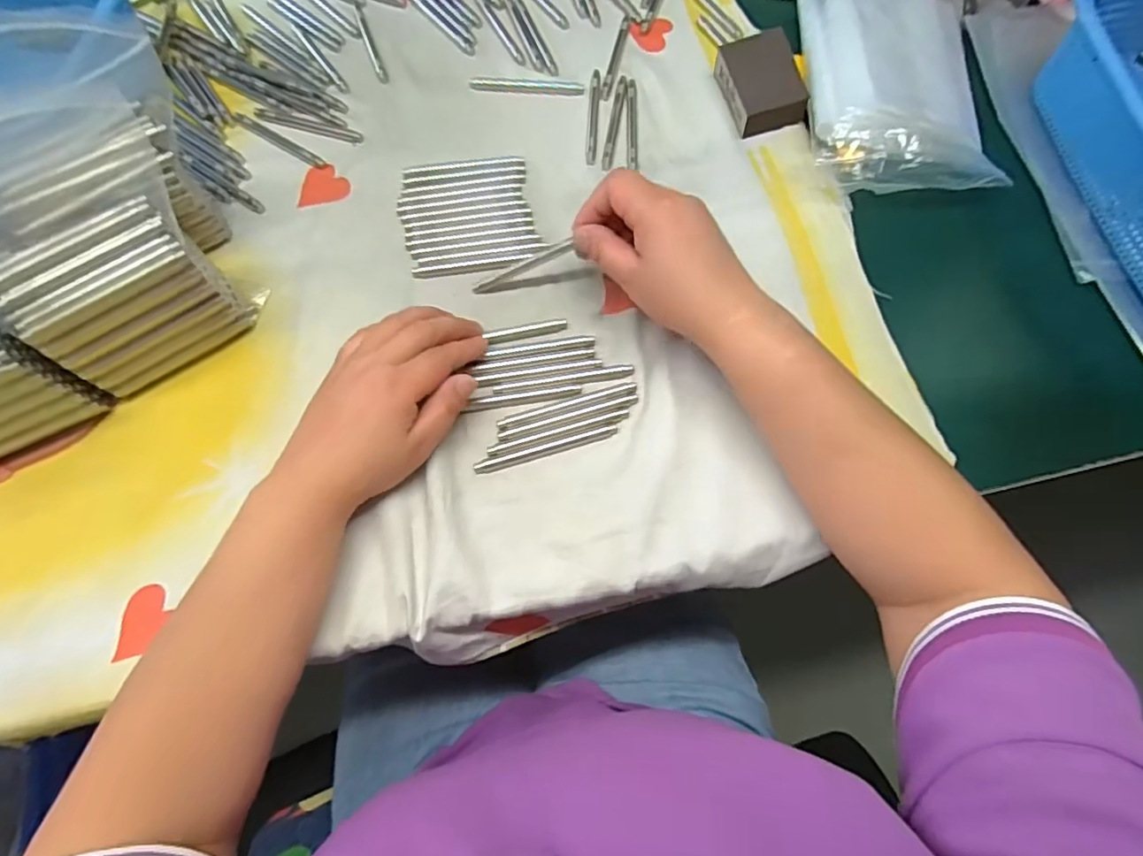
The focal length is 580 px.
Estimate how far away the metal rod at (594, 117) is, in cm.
46.3
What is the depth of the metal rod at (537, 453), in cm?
37.2
